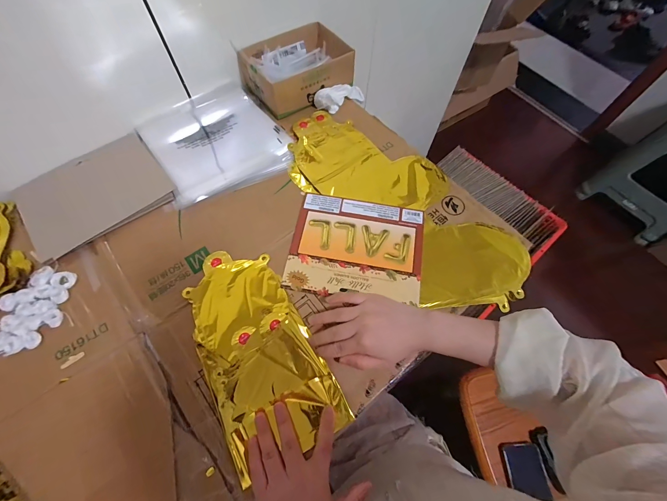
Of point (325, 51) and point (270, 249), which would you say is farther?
point (325, 51)

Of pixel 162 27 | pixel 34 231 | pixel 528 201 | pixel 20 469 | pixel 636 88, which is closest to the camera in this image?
pixel 20 469

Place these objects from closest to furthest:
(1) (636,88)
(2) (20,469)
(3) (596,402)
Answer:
(3) (596,402) < (2) (20,469) < (1) (636,88)

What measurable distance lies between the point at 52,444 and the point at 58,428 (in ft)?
0.051

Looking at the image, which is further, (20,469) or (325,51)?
(325,51)

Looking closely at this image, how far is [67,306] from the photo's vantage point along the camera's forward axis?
1.299 ft

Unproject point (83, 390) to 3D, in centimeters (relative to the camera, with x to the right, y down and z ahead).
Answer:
(-29.5, 16.6, 35.0)

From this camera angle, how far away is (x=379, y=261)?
43.0 centimetres

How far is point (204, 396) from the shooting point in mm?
355

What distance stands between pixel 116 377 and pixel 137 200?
326mm

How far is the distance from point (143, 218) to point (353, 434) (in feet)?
1.578

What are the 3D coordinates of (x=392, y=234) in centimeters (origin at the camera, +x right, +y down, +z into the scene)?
(9.1, -2.4, 44.7)

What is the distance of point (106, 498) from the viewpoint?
0.310 m

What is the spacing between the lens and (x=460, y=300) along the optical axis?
1.350 feet

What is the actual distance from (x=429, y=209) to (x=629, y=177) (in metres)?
1.614

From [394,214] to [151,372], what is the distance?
39.2 centimetres

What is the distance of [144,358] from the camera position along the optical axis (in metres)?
0.370

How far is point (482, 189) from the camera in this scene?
0.819 m

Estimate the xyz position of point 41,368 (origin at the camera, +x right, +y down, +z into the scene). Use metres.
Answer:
(-0.356, 0.144, 0.360)

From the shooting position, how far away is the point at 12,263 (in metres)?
0.415

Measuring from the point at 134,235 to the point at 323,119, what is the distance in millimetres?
374

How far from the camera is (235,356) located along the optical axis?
0.369 m

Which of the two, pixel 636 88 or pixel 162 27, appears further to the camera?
pixel 636 88
